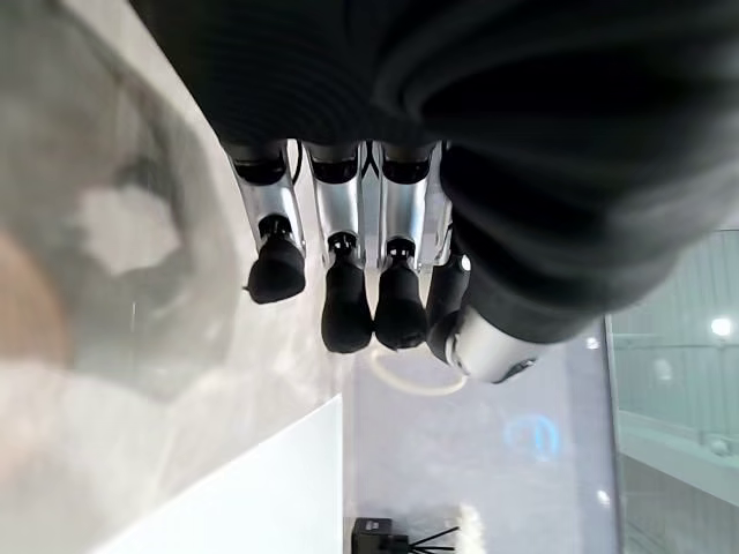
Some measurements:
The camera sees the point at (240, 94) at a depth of 0.07 m.
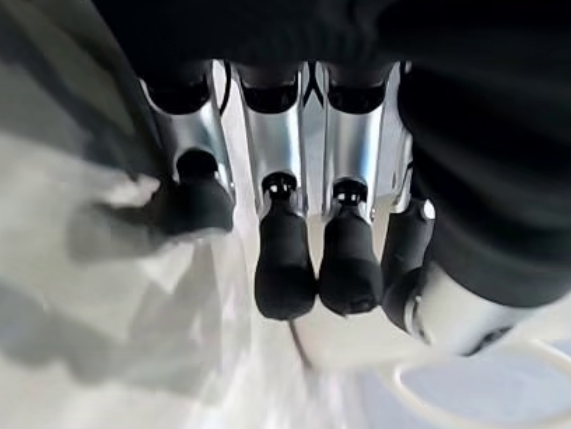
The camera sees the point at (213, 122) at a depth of 0.12 m.
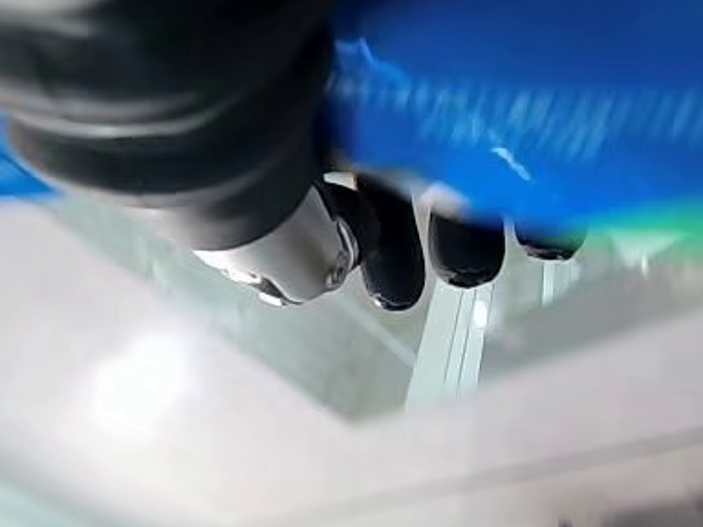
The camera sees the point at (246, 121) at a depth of 0.07 m.
